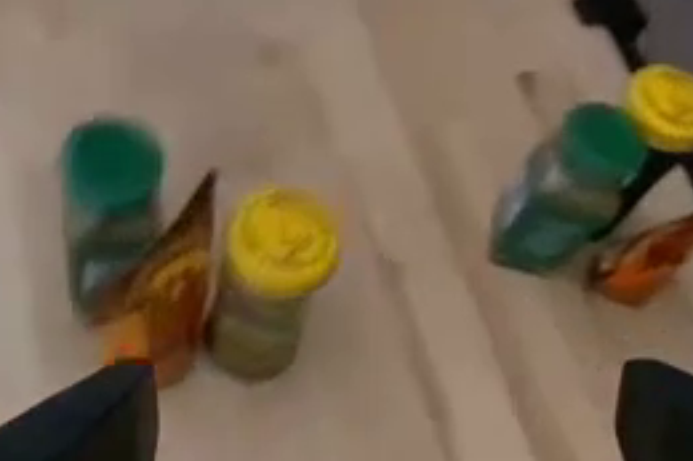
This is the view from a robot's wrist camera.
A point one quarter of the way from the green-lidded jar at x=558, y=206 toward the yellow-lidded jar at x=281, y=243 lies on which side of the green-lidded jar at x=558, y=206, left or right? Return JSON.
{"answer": "left"}
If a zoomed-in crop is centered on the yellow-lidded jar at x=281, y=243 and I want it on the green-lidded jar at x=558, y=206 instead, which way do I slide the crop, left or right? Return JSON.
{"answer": "right"}
